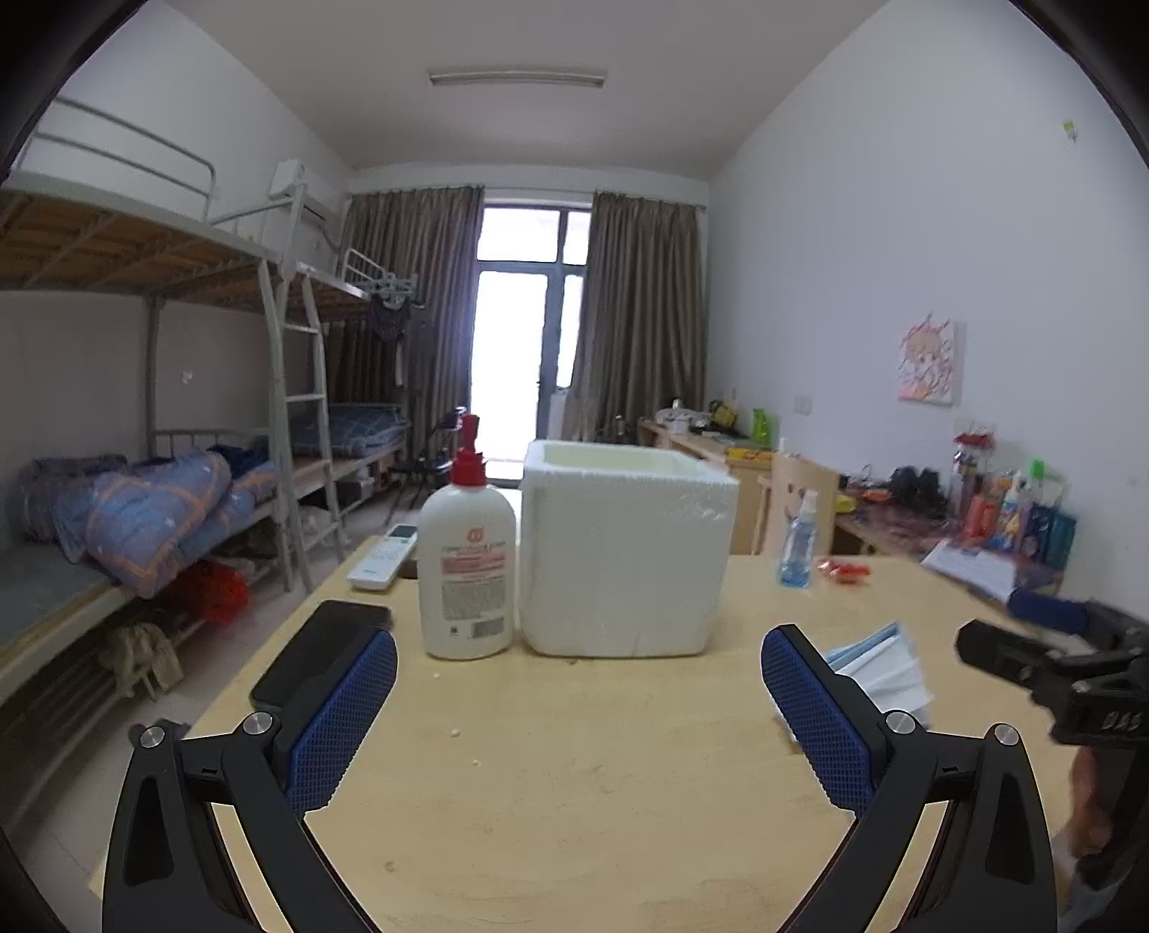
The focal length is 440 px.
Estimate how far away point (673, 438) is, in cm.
256.1
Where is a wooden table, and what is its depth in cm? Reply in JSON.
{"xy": [611, 776], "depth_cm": 23.6}
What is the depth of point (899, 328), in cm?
129.4
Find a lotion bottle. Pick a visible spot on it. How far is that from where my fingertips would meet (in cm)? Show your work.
Where the fingertips would meet: at (575, 615), depth ~ 13.1 cm
Lotion bottle: at (467, 568), depth ~ 32.2 cm
Ahead = object depth - fingertip depth = 32.2 - 13.1 = 19.1 cm
Right of the fingertips ~ -8.1 cm
Down from the fingertips ~ 1.6 cm
Distance = sqrt(ahead**2 + right**2 + down**2) = sqrt(19.1**2 + (-8.1)**2 + 1.6**2) = 20.8 cm
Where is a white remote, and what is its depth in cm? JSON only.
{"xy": [385, 560], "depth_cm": 47.1}
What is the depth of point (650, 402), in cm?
369.0
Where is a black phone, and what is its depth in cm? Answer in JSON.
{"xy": [317, 650], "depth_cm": 30.0}
